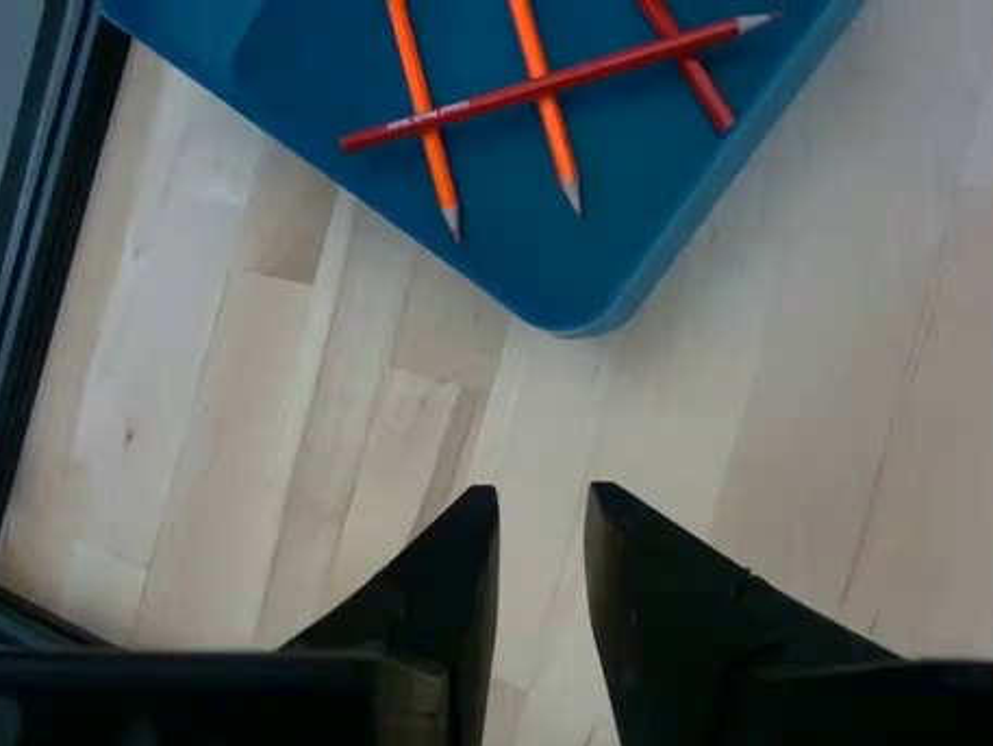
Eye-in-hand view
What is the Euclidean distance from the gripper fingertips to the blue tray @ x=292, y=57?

29.8 centimeters

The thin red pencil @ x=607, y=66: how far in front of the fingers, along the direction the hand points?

19.9 centimeters

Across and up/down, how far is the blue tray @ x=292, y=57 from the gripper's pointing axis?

left: 9.7 centimeters and up: 9.3 centimeters

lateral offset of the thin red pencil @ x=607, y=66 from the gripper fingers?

right: 4.0 centimeters

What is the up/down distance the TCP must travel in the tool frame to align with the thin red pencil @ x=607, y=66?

up: 8.3 centimeters

